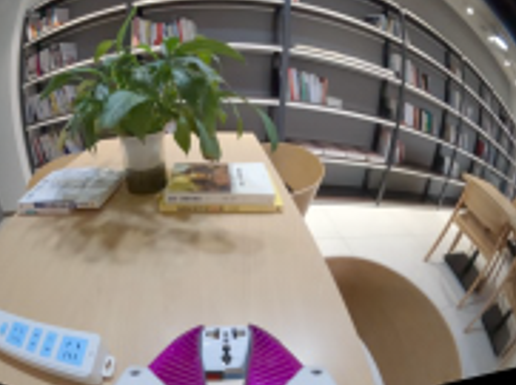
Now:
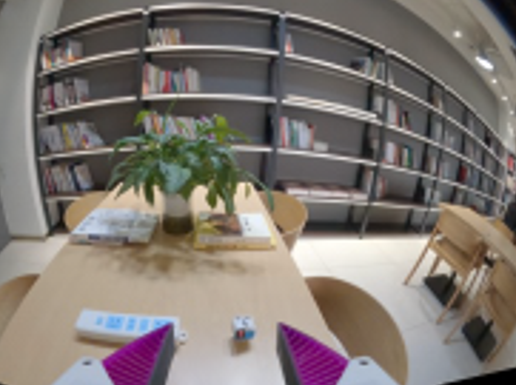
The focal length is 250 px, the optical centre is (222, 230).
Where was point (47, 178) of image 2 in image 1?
[35, 147]
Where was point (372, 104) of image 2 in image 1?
[388, 62]
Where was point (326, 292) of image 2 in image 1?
[356, 279]
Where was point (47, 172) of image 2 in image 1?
[35, 141]
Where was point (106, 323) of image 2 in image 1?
[9, 334]
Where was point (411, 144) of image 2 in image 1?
[431, 108]
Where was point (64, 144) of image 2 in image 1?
[51, 110]
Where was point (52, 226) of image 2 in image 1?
hidden
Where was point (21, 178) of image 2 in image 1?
[9, 151]
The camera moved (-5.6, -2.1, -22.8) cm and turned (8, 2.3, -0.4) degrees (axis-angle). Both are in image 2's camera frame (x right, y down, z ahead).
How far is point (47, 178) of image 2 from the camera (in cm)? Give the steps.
Match in image 1: (35, 147)
Lens distortion: too large to triangulate
Depth by eye ≈ 195.6 cm
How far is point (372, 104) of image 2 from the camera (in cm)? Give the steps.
Match in image 1: (388, 62)
Lens distortion: too large to triangulate
Depth by eye ≈ 190.1 cm
